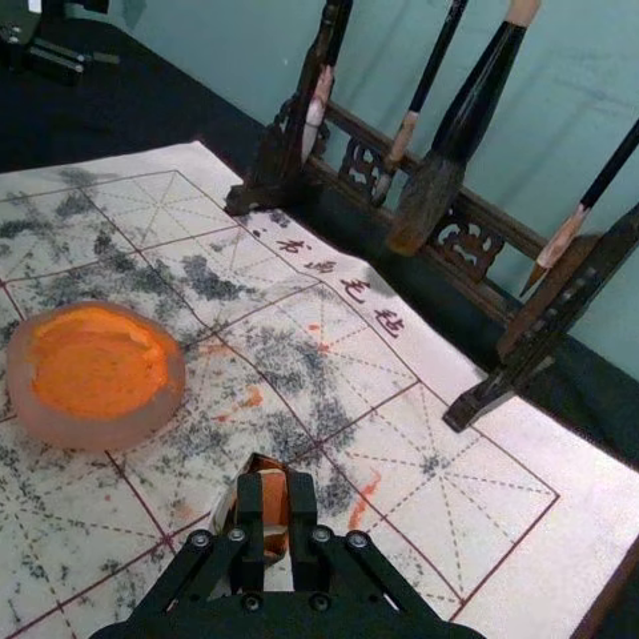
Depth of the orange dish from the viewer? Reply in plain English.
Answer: From where the picture was taken, the orange dish is about 283 mm away.
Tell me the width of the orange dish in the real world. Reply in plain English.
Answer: In reality, the orange dish is 92 mm wide.
